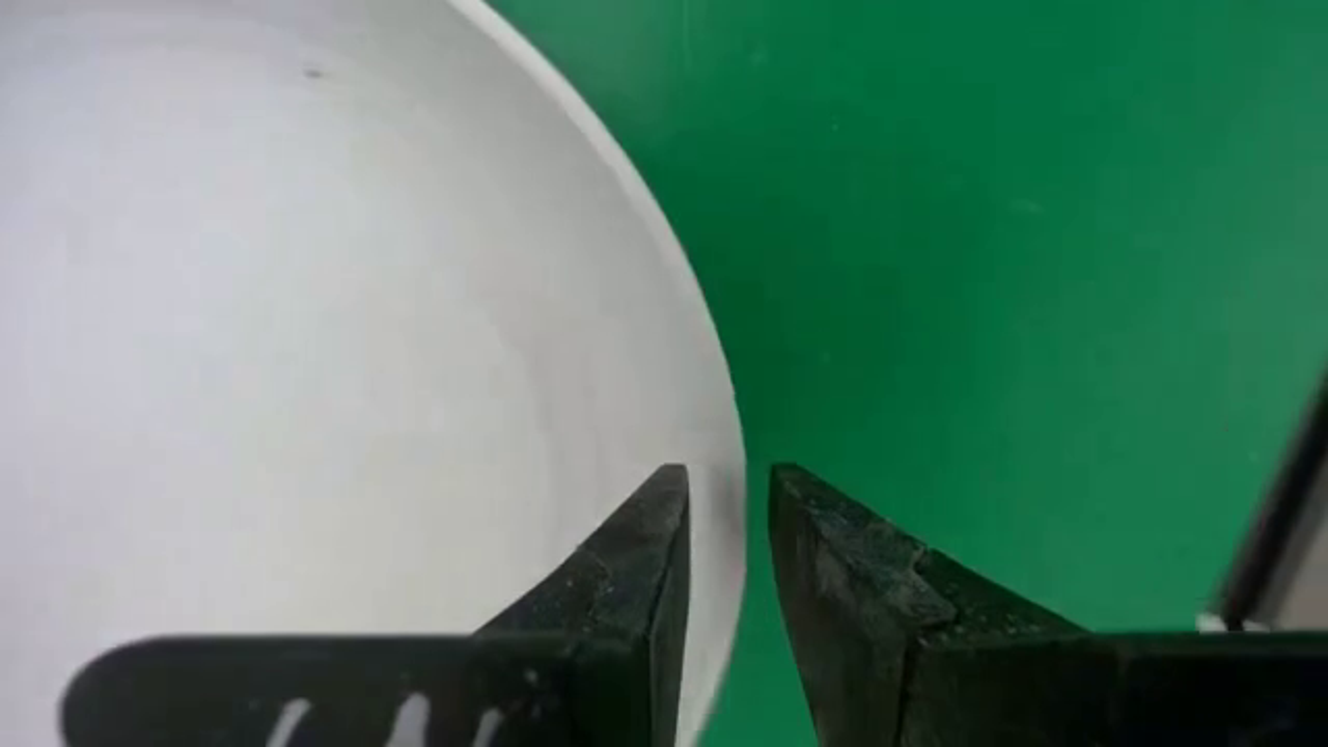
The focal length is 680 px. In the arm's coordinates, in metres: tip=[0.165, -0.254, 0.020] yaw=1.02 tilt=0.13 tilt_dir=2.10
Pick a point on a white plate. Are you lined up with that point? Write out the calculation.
White plate: pixel (362, 362)
Where the gripper would land: (717, 458)
Offset right in the picture: about -0.070 m
Offset up in the picture: about 0.015 m
Picture right, in the arm's axes = (cos(yaw), sin(yaw)) = (cos(1.02), sin(1.02)) = (0.523, 0.852)
Picture up, in the arm's axes = (-sin(yaw), cos(yaw)) = (-0.852, 0.523)
Move = offset right * picture right + offset up * picture up = -0.070 * (0.523, 0.852) + 0.015 * (-0.852, 0.523) = (-0.049, -0.052) m
New position = tip + move = (0.165, -0.254) + (-0.049, -0.052) = (0.116, -0.306) m
Length of the move = sqrt((-0.049)^2 + (-0.052)^2) = 0.071 m
Lined up (within 0.02 m)? 0.071 >= 0.02, so no
